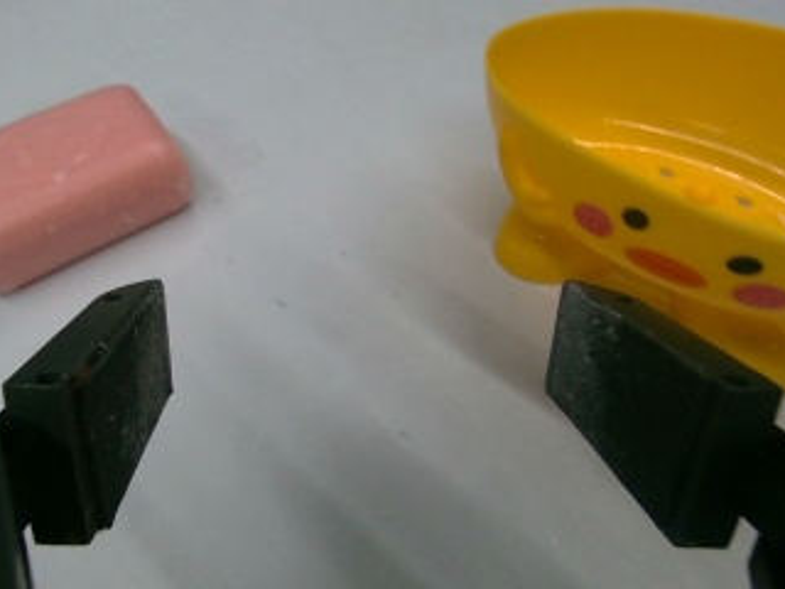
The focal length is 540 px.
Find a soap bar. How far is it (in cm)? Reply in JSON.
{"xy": [60, 185], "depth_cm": 16.4}
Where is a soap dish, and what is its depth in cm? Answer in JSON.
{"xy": [670, 160], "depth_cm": 15.5}
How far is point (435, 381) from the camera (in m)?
0.147
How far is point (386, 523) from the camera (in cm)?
12.7
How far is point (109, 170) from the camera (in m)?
0.168
